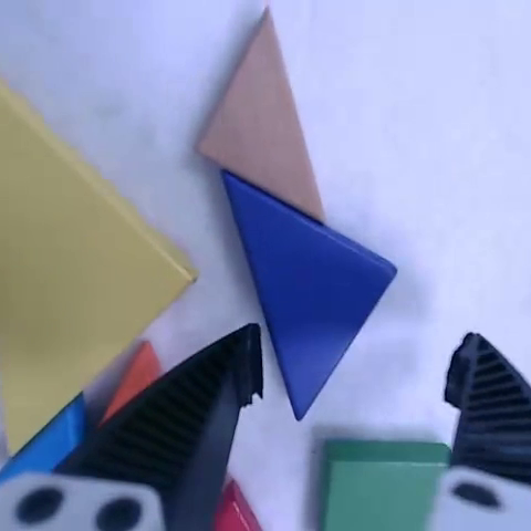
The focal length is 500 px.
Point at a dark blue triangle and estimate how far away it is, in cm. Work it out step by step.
Pixel: (320, 282)
Endpoints: (259, 295), (382, 258)
Size in pixels = √((382 - 259)² + (295 - 258)²) = 128 px
True size ≈ 3.0 cm
Distance = focal length · true size / size in pixels = 500 · 3.0 / 128 = 11.7 cm
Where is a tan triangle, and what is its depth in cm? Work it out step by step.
Pixel: (253, 137)
Endpoints: (200, 140), (296, 114)
Size in pixels = √((296 - 200)² + (140 - 114)²) = 99 px
True size ≈ 2.1 cm
Distance = focal length · true size / size in pixels = 500 · 2.1 / 99 = 10.6 cm
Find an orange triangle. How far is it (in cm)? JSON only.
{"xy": [145, 367], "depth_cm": 12.3}
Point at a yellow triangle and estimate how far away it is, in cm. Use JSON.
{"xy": [81, 273], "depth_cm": 11.4}
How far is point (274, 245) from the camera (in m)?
0.113
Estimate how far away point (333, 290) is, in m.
0.116
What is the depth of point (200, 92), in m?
0.107
